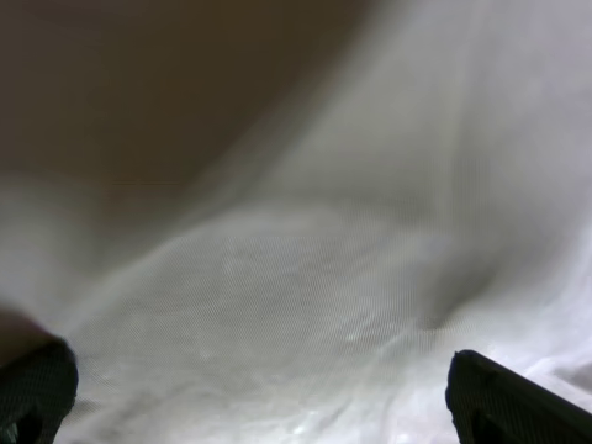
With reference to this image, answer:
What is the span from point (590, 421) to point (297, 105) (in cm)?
6.7

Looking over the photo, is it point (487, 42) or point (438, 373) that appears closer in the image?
point (487, 42)

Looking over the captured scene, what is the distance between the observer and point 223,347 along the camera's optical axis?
0.319ft

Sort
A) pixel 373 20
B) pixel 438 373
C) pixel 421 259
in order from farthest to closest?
pixel 438 373 > pixel 421 259 > pixel 373 20

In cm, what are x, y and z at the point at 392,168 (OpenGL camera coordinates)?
(1.8, 1.0, -7.5)

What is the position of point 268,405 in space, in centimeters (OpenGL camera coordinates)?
(-0.8, -5.3, -11.6)

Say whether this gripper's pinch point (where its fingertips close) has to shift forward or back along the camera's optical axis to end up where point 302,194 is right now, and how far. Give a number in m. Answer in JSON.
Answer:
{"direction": "back", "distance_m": 0.020}

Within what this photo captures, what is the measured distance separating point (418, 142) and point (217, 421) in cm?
9.6

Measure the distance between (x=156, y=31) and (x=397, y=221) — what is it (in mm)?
56

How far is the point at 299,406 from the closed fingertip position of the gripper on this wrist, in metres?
0.034

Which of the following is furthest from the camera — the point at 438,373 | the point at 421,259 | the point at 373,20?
the point at 438,373

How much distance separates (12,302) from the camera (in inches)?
3.06

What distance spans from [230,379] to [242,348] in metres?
0.013

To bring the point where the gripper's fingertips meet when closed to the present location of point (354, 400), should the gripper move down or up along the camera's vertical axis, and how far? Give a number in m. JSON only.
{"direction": "down", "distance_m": 0.020}

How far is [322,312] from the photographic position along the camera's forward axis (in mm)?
96

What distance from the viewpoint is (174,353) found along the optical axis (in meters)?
0.096

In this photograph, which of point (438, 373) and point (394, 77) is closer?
point (394, 77)

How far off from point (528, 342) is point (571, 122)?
70 millimetres

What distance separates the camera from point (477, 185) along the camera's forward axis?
8.2 cm

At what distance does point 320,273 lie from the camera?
88 mm

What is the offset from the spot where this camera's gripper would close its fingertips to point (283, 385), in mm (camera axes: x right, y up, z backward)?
(6, -12, -17)

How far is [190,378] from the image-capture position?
10.3 cm

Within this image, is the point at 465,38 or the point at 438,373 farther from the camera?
the point at 438,373

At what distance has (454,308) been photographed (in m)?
0.104

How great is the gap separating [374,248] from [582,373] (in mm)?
100

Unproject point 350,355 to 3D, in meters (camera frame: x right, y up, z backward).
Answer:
(0.014, -0.036, -0.108)

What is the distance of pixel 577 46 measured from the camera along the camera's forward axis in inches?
2.67
